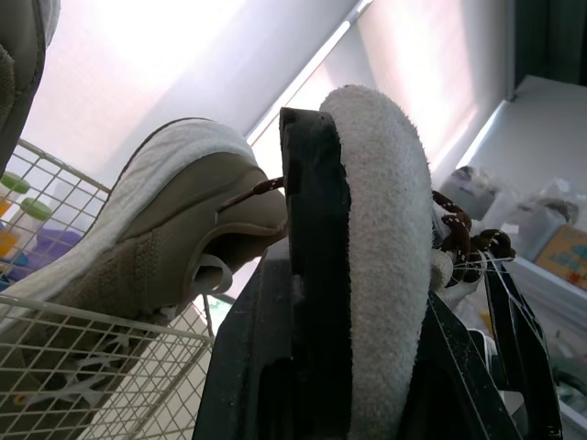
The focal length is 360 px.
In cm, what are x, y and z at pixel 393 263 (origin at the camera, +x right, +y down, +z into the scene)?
(1.6, 0.7, 5.7)

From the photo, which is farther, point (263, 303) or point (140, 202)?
point (140, 202)

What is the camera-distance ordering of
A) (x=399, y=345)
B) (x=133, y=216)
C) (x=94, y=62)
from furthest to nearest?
(x=94, y=62) → (x=133, y=216) → (x=399, y=345)

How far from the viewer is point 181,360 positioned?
269 mm

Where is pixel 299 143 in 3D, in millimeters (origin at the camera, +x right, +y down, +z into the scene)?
(1, -13, 64)

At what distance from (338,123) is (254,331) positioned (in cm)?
4.1

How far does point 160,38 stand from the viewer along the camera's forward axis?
797 millimetres

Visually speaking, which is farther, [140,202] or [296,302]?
[140,202]

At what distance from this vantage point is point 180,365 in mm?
269

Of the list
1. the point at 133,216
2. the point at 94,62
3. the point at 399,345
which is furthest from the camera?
the point at 94,62

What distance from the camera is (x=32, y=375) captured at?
0.631 ft

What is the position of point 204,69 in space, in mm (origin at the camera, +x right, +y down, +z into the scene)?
(-223, -369, 889)

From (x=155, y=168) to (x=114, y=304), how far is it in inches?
3.23

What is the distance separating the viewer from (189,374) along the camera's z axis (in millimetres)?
264

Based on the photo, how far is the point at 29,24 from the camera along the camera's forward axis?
10.5cm

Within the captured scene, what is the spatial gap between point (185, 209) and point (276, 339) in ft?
0.50

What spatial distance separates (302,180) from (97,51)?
0.85 meters

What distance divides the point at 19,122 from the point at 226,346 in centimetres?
11.4

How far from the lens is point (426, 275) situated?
0.198ft

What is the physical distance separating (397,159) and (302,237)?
2.1 cm

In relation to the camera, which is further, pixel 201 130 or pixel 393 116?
pixel 201 130

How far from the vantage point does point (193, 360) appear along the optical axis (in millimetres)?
259

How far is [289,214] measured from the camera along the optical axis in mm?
63
